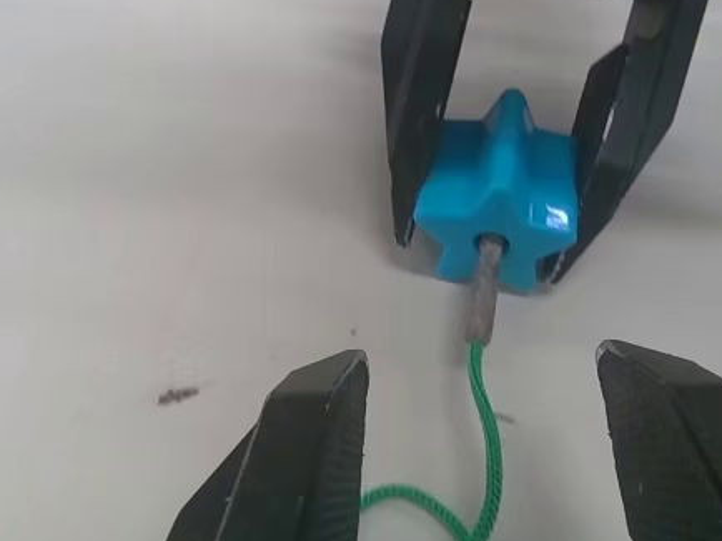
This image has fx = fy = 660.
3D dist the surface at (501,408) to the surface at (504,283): 2.9 cm.
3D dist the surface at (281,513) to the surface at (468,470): 6.3 cm.
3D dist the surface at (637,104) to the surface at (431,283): 5.6 cm.
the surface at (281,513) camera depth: 6.1 cm.
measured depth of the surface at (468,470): 11.7 cm.
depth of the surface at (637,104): 12.7 cm.
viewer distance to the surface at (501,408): 12.5 cm.
